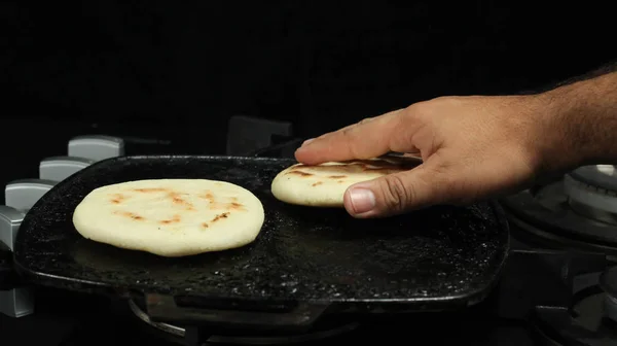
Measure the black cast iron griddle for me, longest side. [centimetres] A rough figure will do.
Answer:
27 centimeters
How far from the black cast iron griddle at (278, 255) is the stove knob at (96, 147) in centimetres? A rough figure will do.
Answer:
28 centimeters
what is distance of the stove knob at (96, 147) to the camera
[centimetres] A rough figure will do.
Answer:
84 centimeters
